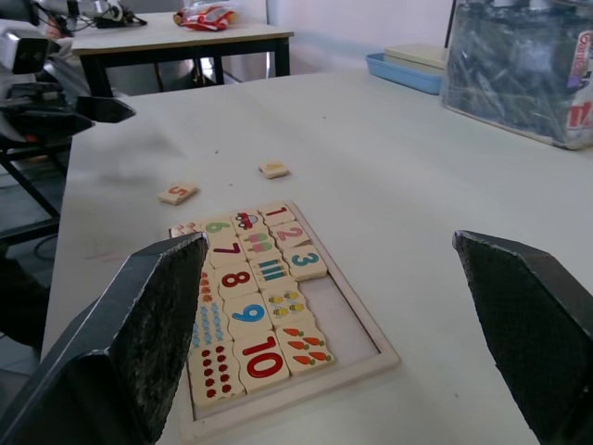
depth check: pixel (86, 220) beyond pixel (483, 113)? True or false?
False.
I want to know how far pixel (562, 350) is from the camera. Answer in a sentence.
Its depth is about 2.5 inches.
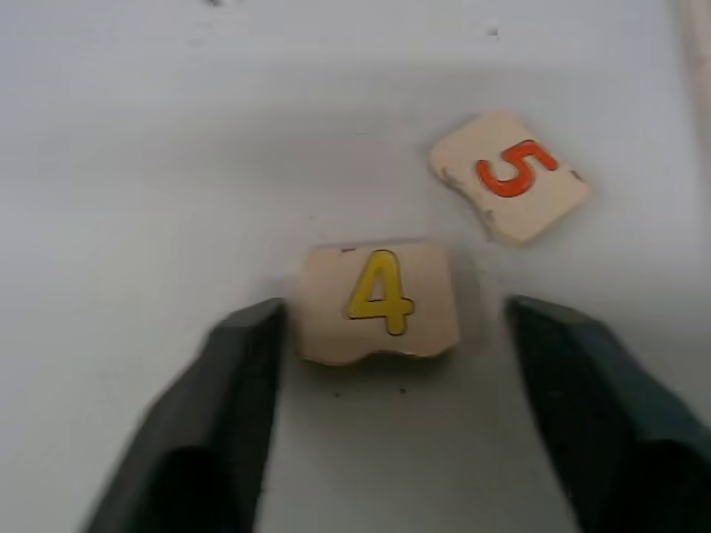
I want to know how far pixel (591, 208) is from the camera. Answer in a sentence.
Its depth is about 4.5 inches.
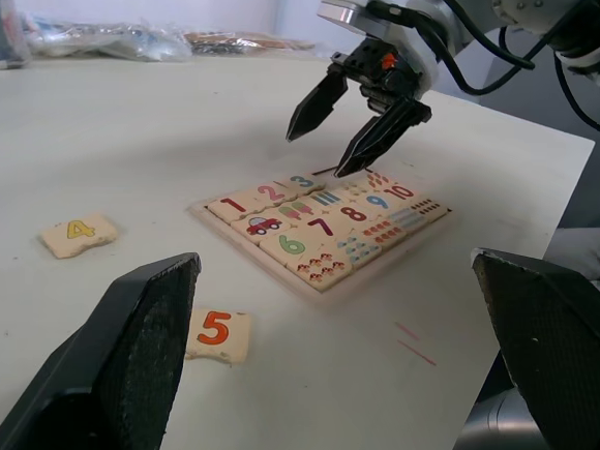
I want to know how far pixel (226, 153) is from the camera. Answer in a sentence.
Its depth is about 14.8 inches.
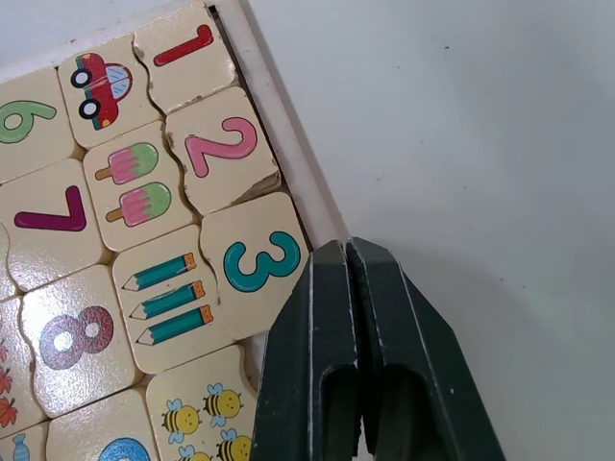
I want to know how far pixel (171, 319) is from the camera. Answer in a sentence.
Its depth is about 4.0 inches.
